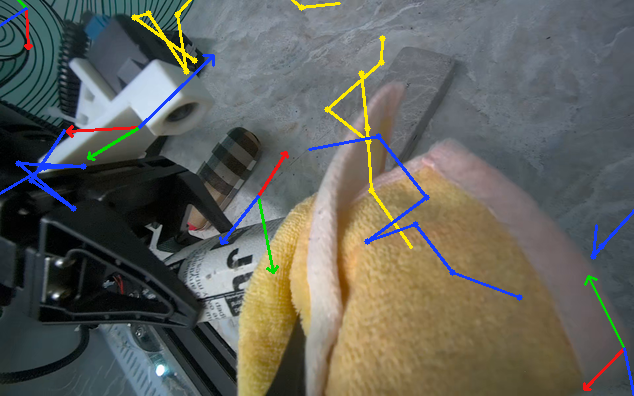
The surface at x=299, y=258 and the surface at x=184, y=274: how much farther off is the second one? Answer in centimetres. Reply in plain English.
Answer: About 4.2 cm.
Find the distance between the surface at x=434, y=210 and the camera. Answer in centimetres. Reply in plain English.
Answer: Its depth is about 7.2 cm.
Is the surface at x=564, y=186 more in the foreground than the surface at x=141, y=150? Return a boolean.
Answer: false
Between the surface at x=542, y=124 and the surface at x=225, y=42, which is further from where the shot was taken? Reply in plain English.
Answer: Probably the surface at x=225, y=42.
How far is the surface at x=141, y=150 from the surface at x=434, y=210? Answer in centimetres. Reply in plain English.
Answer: Roughly 18.2 cm.
